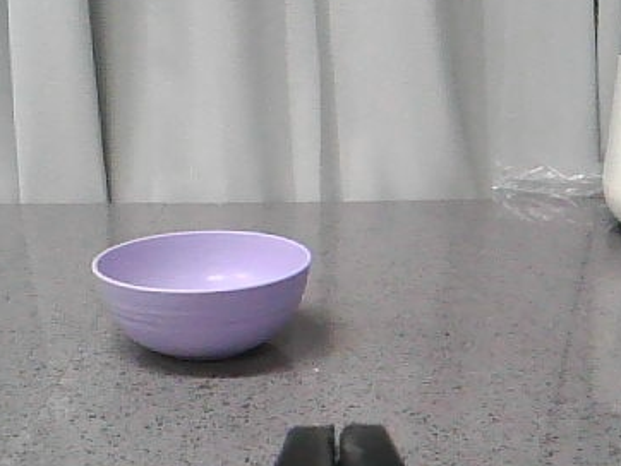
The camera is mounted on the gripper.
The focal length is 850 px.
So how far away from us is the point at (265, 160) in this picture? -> About 965 mm
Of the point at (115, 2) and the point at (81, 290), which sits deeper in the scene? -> The point at (115, 2)
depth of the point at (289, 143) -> About 964 mm
